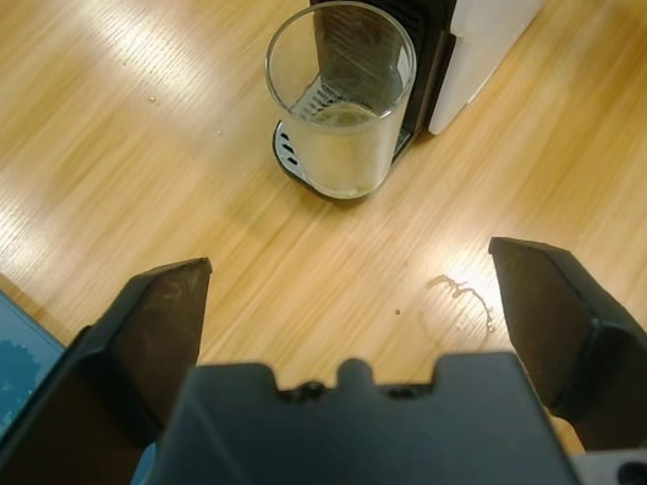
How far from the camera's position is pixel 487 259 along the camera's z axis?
258 millimetres

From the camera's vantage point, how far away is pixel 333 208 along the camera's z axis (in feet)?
0.915

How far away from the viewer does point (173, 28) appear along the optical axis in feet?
1.103

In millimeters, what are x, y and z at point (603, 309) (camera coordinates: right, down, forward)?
(58, 14, 70)

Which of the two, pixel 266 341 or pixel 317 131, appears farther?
pixel 266 341

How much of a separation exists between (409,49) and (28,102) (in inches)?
12.53

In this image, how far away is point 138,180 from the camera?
29.7cm

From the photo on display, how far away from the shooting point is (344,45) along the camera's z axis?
223 mm

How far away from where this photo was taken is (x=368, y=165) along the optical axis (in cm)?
22.2

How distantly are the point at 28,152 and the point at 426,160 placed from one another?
0.315 metres

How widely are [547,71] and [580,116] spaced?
0.047 meters

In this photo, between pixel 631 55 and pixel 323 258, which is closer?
pixel 323 258

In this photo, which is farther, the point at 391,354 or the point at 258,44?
the point at 258,44

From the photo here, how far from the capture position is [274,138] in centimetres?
27.1

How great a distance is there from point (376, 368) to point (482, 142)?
0.630 ft

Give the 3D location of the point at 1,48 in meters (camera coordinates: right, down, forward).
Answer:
(-0.281, -0.169, 0.345)

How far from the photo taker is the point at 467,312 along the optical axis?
0.248 meters

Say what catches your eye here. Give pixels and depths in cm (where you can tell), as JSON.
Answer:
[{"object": "little pale coffee", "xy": [339, 158], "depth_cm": 20.8}, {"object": "glass cup", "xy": [341, 94]}]
